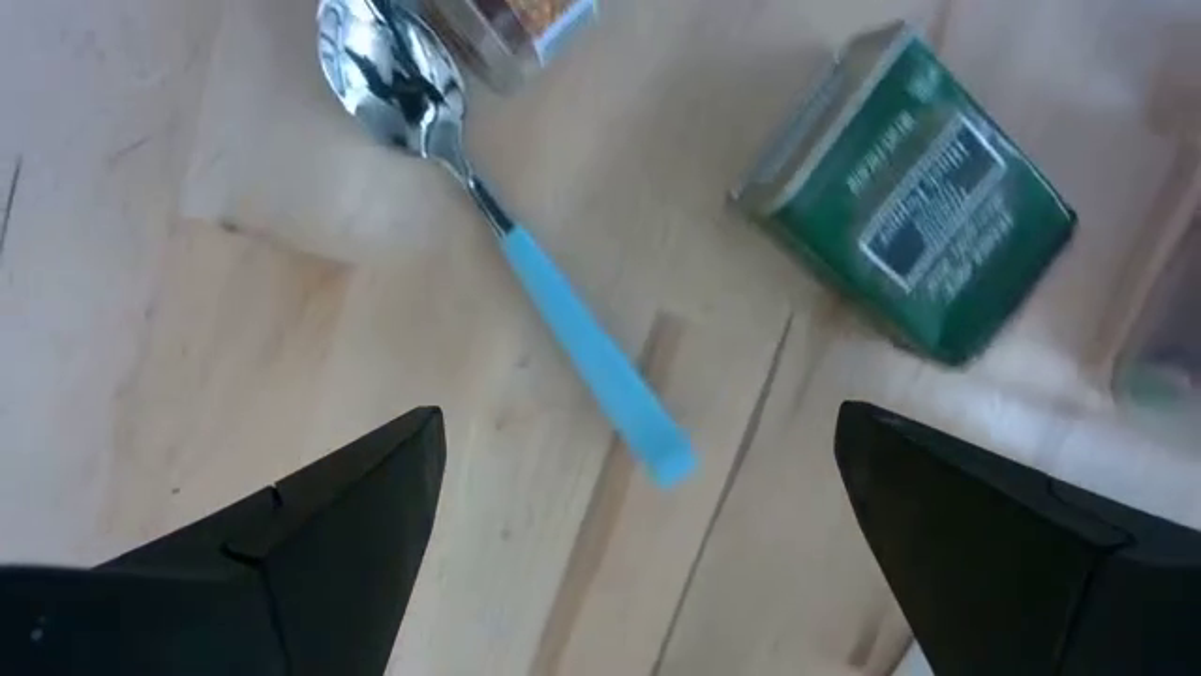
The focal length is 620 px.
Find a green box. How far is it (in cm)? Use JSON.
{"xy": [909, 188], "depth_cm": 16.0}
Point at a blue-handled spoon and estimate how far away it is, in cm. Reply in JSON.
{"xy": [545, 308], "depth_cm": 17.3}
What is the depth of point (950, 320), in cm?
17.2
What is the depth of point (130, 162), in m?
0.149
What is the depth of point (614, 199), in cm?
17.6
